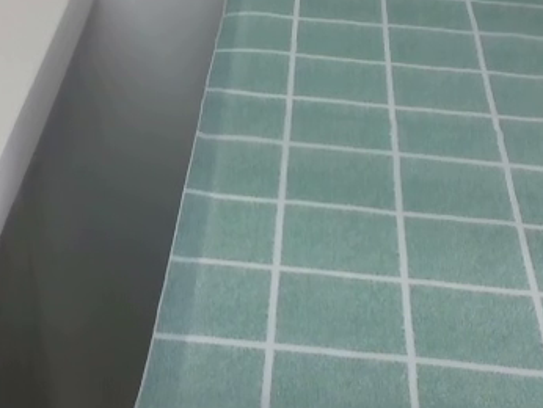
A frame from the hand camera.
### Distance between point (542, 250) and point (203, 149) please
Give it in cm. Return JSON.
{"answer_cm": 14.2}

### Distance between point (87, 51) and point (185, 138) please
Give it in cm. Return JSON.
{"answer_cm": 8.7}

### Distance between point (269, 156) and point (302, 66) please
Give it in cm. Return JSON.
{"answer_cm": 7.5}

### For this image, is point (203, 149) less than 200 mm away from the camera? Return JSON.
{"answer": false}

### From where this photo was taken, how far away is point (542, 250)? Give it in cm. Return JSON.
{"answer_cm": 36.8}

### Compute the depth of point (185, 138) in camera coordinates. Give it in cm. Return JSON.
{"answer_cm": 62.7}

